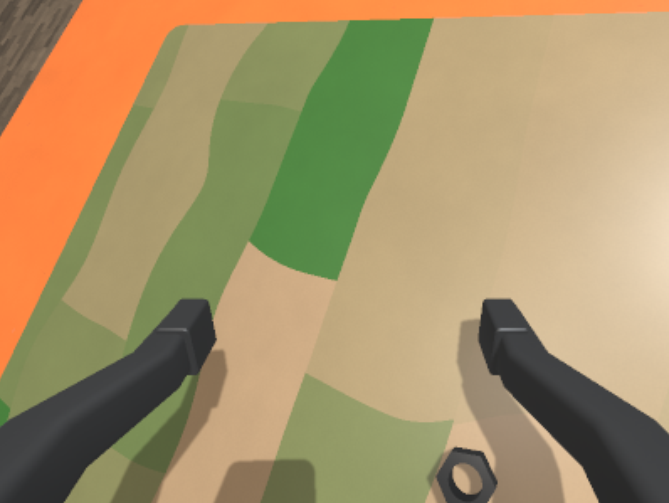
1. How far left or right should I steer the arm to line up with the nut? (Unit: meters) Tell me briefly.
Best guess: 0.035 meters right.
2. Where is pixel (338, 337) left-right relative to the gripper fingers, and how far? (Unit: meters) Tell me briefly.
Estimate: 0.005 meters left.
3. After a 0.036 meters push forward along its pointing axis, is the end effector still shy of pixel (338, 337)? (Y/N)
N
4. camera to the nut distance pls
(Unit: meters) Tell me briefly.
Estimated at 0.127 meters.
